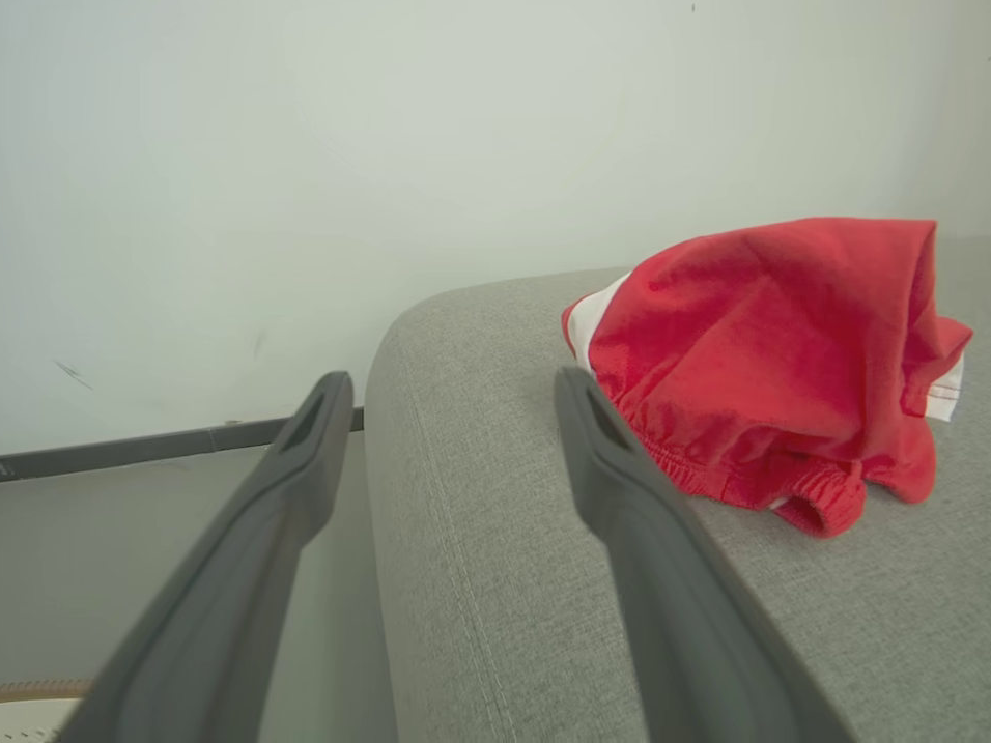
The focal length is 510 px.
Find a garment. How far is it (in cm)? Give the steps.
Position in the image: (769, 347)
Opposite edges: (734, 231), (835, 535)
Apparent size = √((835 − 734)² + (535 − 231)²) = 320 px
Physical size ≈ 12.8 cm
Depth = focal length × physical size / apparent size = 510 × 12.8 / 320 = 20.4 cm
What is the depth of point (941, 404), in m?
0.248
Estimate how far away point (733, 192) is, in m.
0.756
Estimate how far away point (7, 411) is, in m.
0.766
